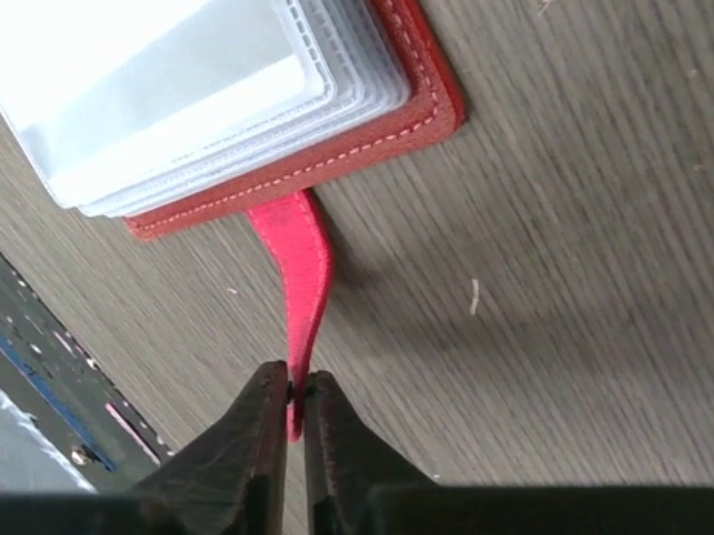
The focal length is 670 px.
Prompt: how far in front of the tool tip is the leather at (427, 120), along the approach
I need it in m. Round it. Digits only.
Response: 0.01

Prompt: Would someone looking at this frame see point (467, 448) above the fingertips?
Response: no

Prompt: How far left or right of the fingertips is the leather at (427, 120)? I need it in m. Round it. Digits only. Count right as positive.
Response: 0.02

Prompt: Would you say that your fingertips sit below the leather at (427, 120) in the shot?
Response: yes

